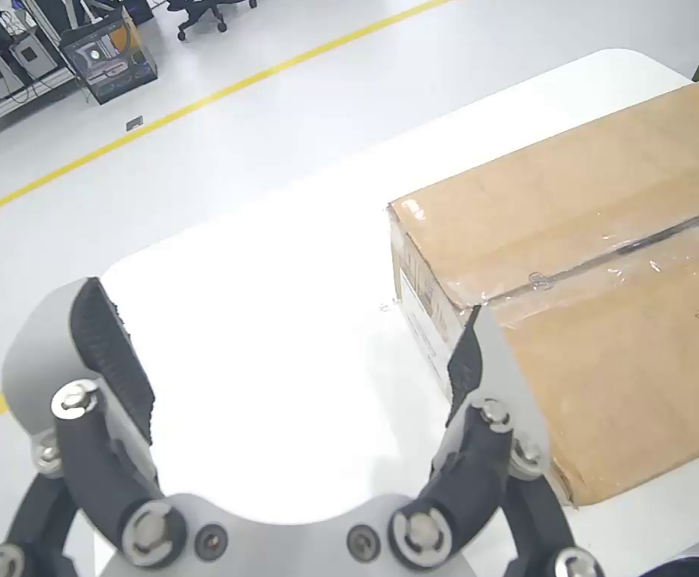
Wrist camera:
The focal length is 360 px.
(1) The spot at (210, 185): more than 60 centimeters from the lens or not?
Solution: Yes.
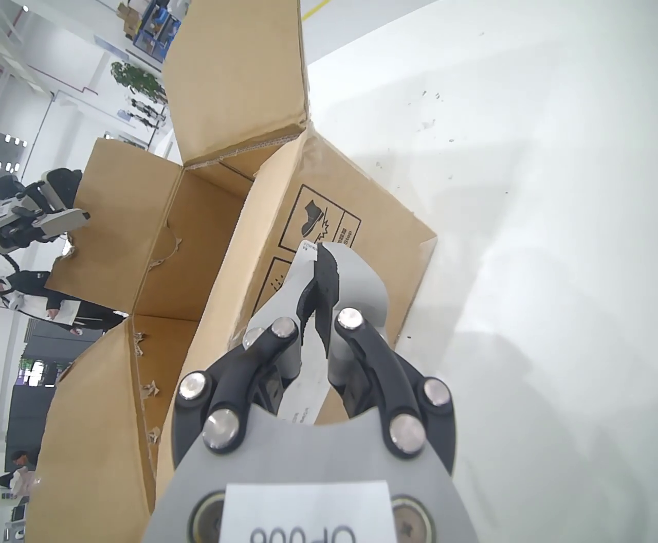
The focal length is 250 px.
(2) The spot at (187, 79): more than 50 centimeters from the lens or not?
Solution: No.
